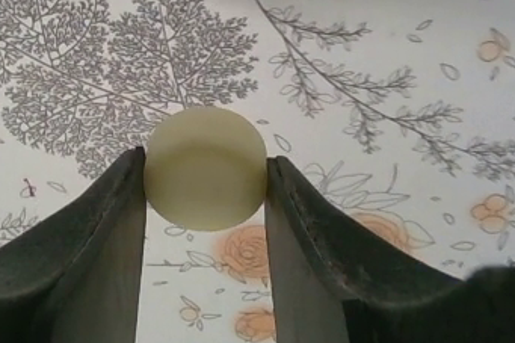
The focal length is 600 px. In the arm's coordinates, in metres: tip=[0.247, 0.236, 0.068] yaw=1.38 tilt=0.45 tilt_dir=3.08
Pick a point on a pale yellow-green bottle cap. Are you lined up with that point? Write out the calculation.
Pale yellow-green bottle cap: at (206, 166)
Spot straight below the gripper: (205, 164)
Error right in the image ≈ 0.001 m
Error up in the image ≈ 0.006 m
Image right, in the arm's axes = (cos(yaw), sin(yaw)) = (cos(1.38), sin(1.38)) = (0.190, 0.982)
Image up, in the arm's axes = (-sin(yaw), cos(yaw)) = (-0.982, 0.190)
Move = error right × image right + error up × image up = 0.001 × (0.190, 0.982) + 0.006 × (-0.982, 0.190) = (-0.006, 0.002) m
New position = tip + move = (0.247, 0.236) + (-0.006, 0.002) = (0.241, 0.238) m
Length of the move = √((-0.006)² + 0.002²) = 0.006 m
Lined up (within 0.02 m)? 0.006 < 0.02, so yes
